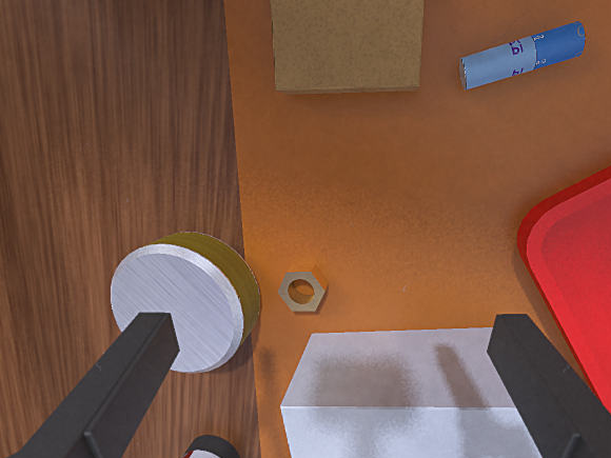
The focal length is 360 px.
side offset from the fingertips to the box at pixel (407, 422) (millimetres; count right as positive): 33
forward distance from fingertips along the tool axis to the spot at (221, 17) (millimetres): 139
the box at pixel (407, 422) range from camera (millimetres): 166
in-plane offset from the gripper axis to the battery (millimetres; positive means right and up): 84, 76
